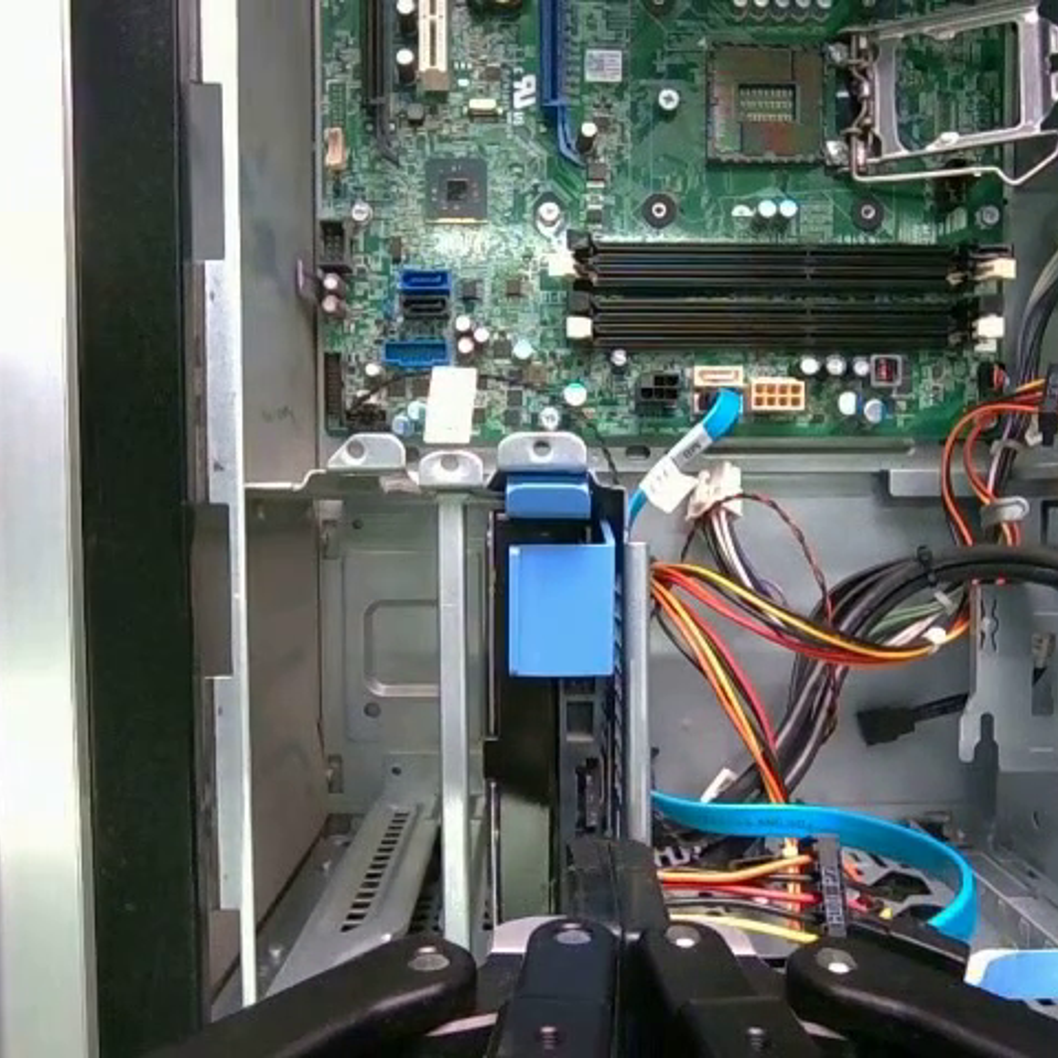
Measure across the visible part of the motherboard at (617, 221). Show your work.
Real size ≈ 24.1 cm
Opposite edges: (318, 221), (1003, 221)
Size in pixels = 1003 - 318 = 685 px
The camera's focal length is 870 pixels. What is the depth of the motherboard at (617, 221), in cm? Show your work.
Depth = focal length · real size / size in pixels = 870 · 24.1 / 685 = 30.6 cm
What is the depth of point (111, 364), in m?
0.152
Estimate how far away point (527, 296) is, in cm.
30.7
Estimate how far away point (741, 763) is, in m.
0.329
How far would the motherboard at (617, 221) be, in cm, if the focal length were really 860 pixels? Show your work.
Depth = focal length · real size / size in pixels = 860 · 24.1 / 685 = 30.3 cm
